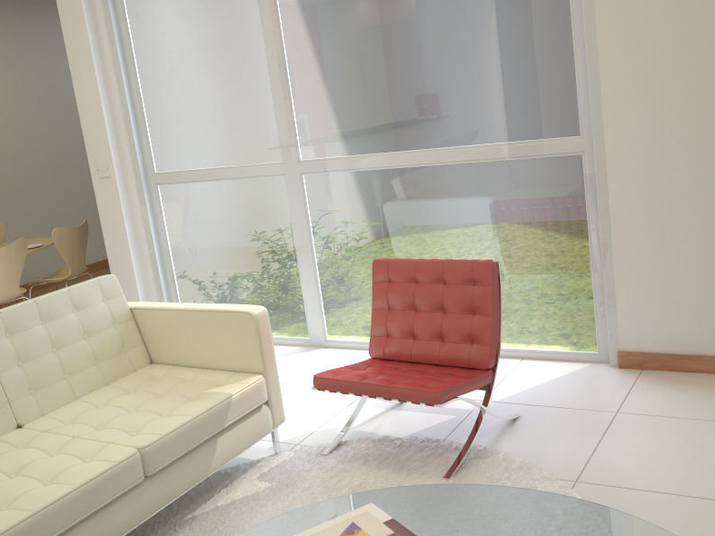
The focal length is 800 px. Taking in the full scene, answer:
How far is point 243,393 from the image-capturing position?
361 centimetres

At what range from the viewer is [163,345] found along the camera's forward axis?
407 centimetres

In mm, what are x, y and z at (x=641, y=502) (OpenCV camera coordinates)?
(1081, 892, 3043)

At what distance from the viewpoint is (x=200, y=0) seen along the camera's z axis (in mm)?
5307

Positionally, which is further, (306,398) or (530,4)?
(306,398)

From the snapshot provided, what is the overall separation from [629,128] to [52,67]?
717 cm

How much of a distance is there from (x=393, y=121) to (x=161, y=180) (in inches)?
77.8

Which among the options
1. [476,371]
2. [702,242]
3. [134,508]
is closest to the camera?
[134,508]

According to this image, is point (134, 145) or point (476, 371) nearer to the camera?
point (476, 371)

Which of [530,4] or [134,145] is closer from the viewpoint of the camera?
[530,4]

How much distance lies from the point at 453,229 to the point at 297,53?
1486 mm

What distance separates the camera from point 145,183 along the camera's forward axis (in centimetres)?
593

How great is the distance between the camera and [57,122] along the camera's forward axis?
9.19 metres

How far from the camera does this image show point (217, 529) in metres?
3.29

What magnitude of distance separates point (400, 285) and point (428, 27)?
1.56 m

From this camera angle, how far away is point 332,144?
16.6 feet

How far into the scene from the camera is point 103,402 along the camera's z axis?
370cm

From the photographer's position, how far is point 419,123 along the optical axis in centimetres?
471

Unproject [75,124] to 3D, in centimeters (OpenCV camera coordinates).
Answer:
(-326, -166, 940)

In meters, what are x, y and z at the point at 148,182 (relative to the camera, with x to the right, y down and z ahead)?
(-1.53, -0.63, 5.94)

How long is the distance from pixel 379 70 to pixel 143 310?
6.42 feet

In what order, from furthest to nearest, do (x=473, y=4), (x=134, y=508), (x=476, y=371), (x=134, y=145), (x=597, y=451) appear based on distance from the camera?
1. (x=134, y=145)
2. (x=473, y=4)
3. (x=476, y=371)
4. (x=597, y=451)
5. (x=134, y=508)

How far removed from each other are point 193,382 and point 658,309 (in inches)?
94.8
